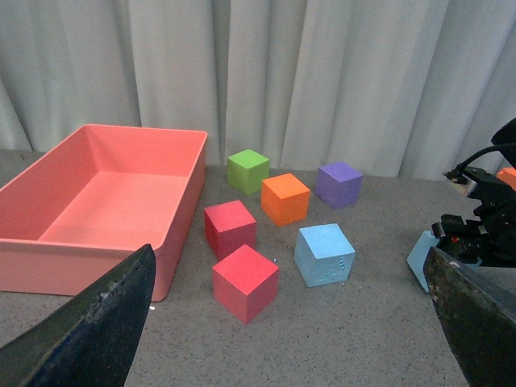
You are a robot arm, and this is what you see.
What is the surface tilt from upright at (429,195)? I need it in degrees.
90
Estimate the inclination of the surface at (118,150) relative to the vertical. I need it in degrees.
2
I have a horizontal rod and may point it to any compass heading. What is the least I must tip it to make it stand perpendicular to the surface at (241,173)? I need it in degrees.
1
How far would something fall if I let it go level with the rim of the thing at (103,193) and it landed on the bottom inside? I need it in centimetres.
9.9
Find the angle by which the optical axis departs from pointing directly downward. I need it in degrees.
57
